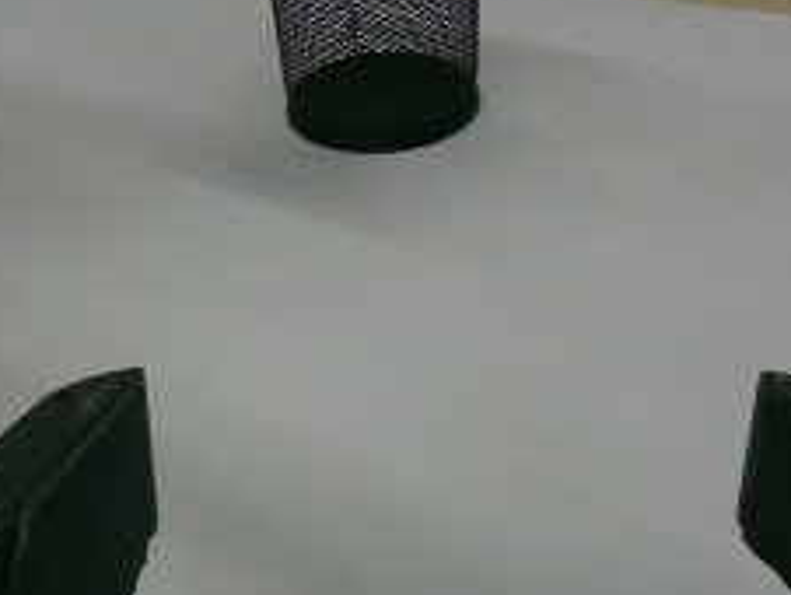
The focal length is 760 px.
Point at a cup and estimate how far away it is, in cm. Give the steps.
Location: (372, 33)
Opposite edges: (281, 49), (477, 49)
Size in the image = 477 - 281 = 196 px
True size ~ 7.5 cm
Depth = focal length * true size / size in the image = 760 * 7.5 / 196 = 29.1 cm
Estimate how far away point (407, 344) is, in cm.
22.0
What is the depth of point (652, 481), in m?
0.18
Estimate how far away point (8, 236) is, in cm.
27.5
